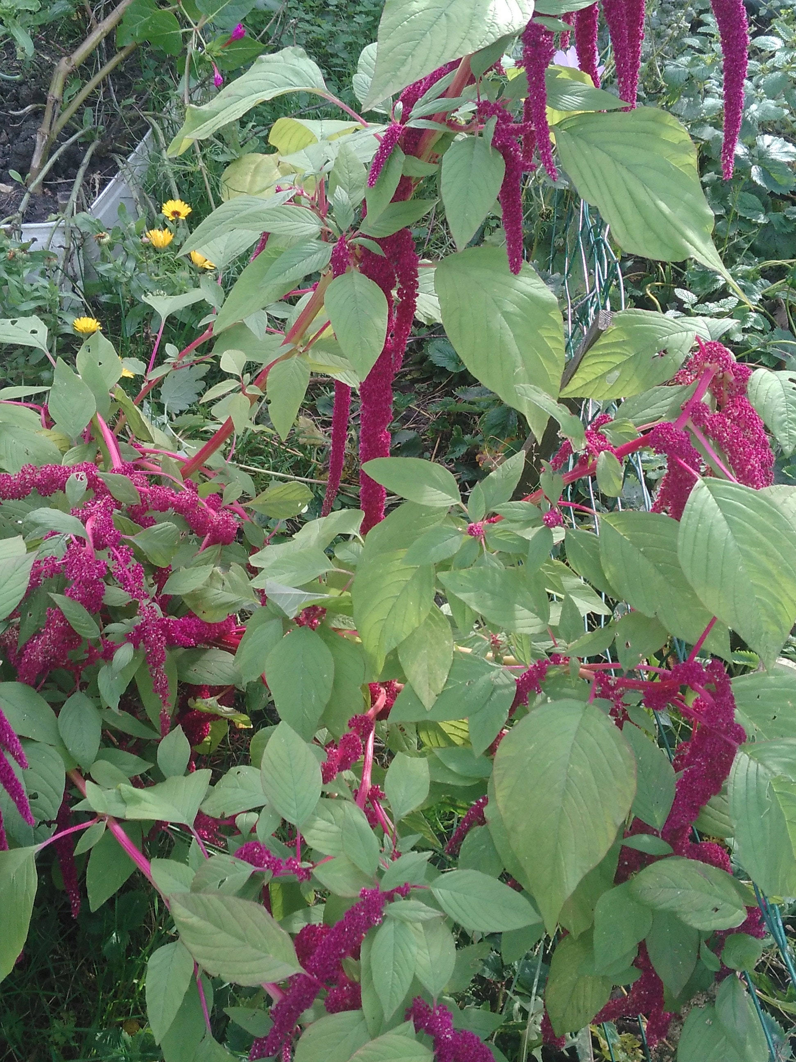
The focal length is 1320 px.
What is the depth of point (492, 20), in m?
0.68
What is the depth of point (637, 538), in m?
0.85
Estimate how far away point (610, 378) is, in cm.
89.0
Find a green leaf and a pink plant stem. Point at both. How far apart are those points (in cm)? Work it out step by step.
Green leaf: pixel (561, 795), depth ≈ 79.3 cm
Pink plant stem: pixel (366, 770), depth ≈ 95.7 cm
Offset in the image plane ≈ 12.2 cm
Depth offset = 95.7 - 79.3 = 16.4 cm
Total distance = sqrt(offset in the image plane^2 + depth offset^2) = sqrt(12.2^2 + 16.4^2) = 20.4 cm
